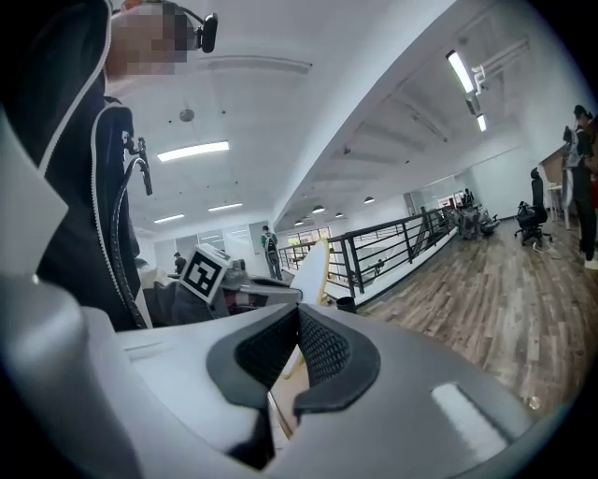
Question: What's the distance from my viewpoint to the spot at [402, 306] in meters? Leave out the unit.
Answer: 1.36

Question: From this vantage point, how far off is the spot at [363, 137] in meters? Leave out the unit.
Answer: 3.34

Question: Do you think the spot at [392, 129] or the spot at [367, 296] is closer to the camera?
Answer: spot at [367, 296]

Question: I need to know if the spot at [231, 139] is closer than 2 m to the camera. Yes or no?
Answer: no

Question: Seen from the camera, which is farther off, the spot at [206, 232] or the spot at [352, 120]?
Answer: spot at [206, 232]

